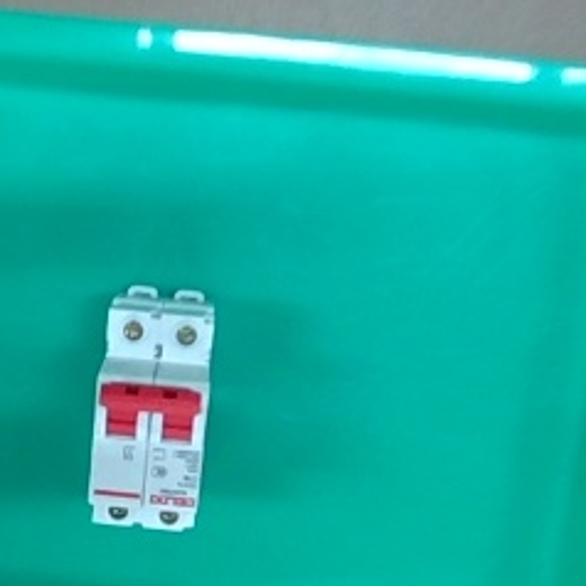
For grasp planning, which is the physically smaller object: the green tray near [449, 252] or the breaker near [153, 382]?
The breaker

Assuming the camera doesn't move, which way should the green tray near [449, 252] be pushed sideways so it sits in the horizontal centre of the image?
Left

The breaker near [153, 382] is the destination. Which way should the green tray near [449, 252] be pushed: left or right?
Left

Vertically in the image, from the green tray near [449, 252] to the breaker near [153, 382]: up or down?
Down

